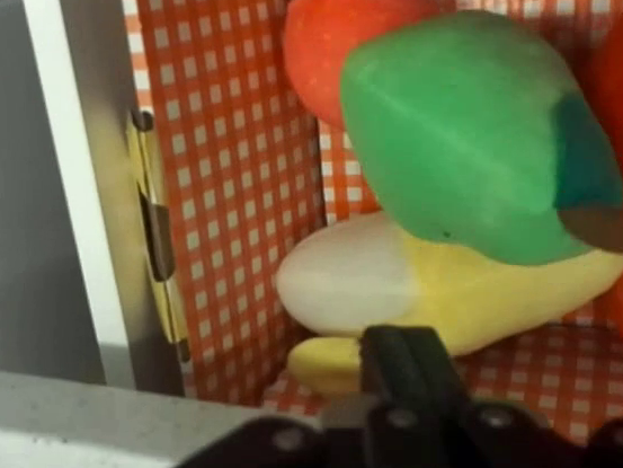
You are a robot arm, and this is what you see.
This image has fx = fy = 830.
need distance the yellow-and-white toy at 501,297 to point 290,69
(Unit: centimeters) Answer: About 10.1 cm
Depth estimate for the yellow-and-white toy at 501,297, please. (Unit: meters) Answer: About 0.271 m
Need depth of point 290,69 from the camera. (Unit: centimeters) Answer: About 27.4 cm
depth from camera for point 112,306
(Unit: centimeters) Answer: About 29.1 cm
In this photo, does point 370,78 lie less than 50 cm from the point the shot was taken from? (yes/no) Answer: Yes
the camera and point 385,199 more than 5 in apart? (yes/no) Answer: Yes
